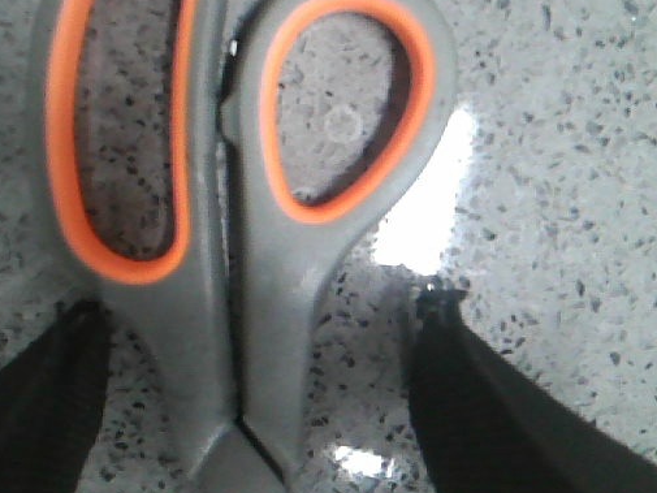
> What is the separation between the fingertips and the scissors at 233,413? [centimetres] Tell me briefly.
Estimated at 1.3 cm.
